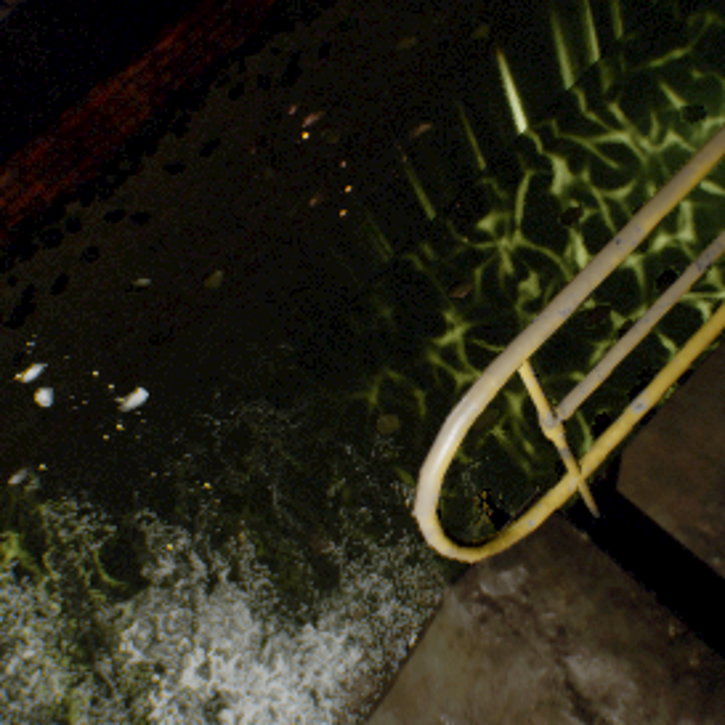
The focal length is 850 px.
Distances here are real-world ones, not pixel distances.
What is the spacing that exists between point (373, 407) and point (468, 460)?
1.15 metres

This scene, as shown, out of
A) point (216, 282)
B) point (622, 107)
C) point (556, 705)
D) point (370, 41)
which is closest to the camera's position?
point (556, 705)

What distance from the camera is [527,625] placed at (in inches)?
95.7

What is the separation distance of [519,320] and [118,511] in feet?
14.4

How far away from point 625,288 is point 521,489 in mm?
2433

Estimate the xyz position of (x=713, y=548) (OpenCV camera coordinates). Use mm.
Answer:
(1123, 592, 2567)

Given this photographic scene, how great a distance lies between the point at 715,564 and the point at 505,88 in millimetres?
6973

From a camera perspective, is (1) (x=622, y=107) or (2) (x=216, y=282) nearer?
(2) (x=216, y=282)

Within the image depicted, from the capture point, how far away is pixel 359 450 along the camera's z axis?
28.9ft

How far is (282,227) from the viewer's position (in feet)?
25.8

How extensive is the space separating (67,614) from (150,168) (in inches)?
193

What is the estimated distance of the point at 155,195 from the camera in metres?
6.90

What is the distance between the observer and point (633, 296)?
8645 mm

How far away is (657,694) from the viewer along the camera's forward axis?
221cm

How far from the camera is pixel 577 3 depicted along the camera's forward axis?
8.49m

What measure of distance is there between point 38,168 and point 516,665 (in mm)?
5124

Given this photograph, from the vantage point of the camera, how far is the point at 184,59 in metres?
6.37

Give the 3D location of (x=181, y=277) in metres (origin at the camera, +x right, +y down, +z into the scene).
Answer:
(-1.45, -0.73, 7.53)

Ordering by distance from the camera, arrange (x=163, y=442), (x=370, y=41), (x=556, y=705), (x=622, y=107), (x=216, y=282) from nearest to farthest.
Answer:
(x=556, y=705), (x=216, y=282), (x=370, y=41), (x=163, y=442), (x=622, y=107)

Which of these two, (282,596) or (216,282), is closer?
(216,282)

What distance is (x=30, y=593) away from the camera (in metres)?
9.62

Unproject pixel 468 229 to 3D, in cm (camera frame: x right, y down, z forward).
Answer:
(120, -144, 912)

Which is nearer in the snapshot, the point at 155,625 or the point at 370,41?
the point at 370,41
